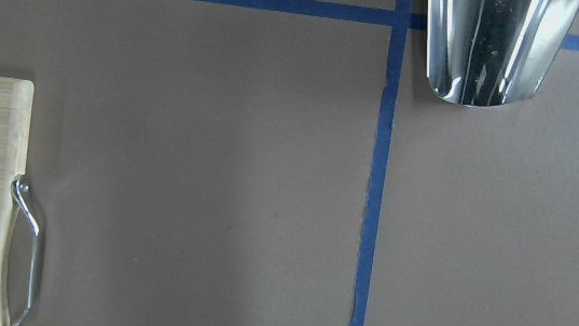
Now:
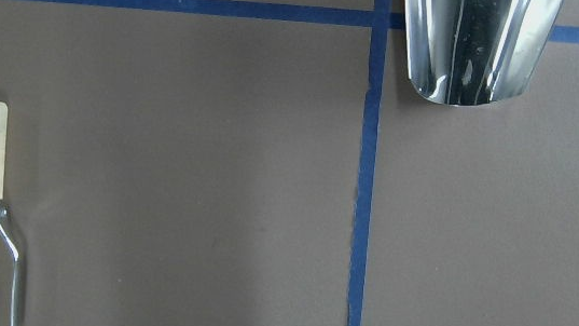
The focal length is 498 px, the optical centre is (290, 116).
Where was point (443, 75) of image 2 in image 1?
[459, 76]
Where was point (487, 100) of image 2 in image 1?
[499, 102]
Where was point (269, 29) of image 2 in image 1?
[292, 23]
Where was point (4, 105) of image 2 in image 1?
[31, 83]
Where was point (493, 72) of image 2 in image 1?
[506, 76]
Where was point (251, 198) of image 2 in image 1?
[267, 185]
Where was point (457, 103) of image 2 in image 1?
[471, 103]
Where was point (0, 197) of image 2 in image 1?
[23, 172]
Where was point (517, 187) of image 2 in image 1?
[521, 186]
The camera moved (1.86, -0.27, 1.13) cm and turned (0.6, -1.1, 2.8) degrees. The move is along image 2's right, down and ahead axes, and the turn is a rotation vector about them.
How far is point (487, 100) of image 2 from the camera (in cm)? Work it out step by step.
Match in image 1: (499, 102)
Lens distortion: small
With the camera's turn undone = (499, 102) rotated by (-0.6, 1.1, -2.8) degrees = (509, 97)
Parallax in x = 509 − 487 = 22 px
Pixels from centre = 509 − 290 = 219 px
Depth = (focal length × move right − pixels from centre × move ahead) / parallax = (498 × 1.86 − 219 × 1.13) / 22 = (926.28 − 247.47) / 22 = 678.81 / 22 = 30.9 cm
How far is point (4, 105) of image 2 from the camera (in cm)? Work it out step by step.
Match in image 1: (31, 83)
Lens distortion: small
With the camera's turn undone = (31, 83) rotated by (-0.6, 1.1, -2.8) degrees = (42, 101)
Parallax in x = 42 − 4 = 38 px
Pixels from centre = 42 − 290 = -248 px
Depth = (focal length × move right − pixels from centre × move ahead) / parallax = (498 × 1.86 − (-248) × 1.13) / 38 = (926.28 − (-280.24)) / 38 = 1206.52 / 38 = 31.8 cm
